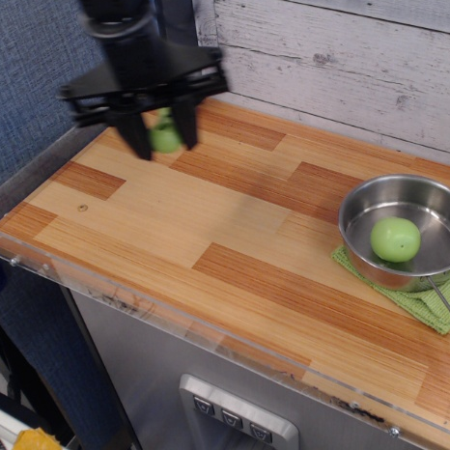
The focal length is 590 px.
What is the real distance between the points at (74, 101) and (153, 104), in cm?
4.7
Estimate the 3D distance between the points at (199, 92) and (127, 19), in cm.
7.4
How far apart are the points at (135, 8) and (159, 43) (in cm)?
5.0
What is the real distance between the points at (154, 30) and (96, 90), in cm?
5.1
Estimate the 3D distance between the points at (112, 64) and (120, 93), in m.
0.02
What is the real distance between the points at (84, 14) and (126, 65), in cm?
3.4
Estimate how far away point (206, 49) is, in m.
0.36
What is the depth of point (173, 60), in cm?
36.2
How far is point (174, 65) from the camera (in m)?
0.36
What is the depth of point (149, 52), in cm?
33.4
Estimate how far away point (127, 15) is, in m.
0.31
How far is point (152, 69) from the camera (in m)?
0.34
